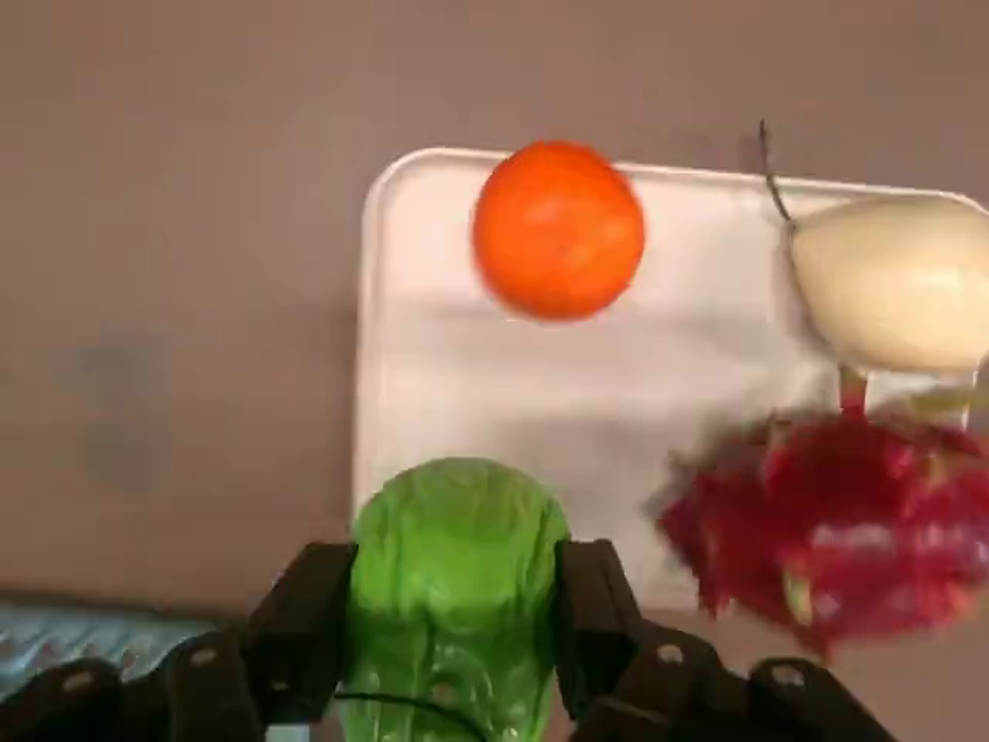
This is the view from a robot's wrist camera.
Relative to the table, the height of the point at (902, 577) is 88 mm.
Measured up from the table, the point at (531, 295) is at 63 mm.
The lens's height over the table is 300 mm.
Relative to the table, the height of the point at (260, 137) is 0 mm.
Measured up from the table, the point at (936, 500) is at 87 mm.
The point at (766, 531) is 73 mm above the table.
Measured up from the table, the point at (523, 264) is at 68 mm.
